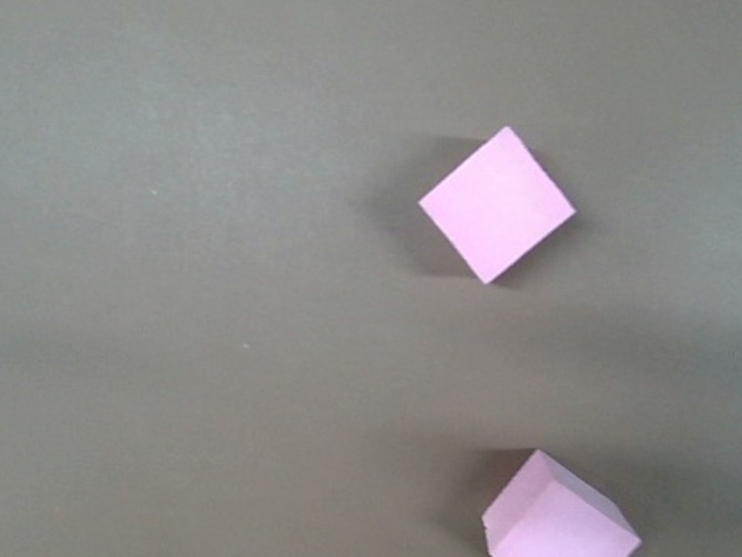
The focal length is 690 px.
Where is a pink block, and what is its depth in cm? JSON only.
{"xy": [496, 204], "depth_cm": 37.3}
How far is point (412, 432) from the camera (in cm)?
45.9
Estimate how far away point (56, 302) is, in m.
0.467
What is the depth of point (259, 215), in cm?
44.6
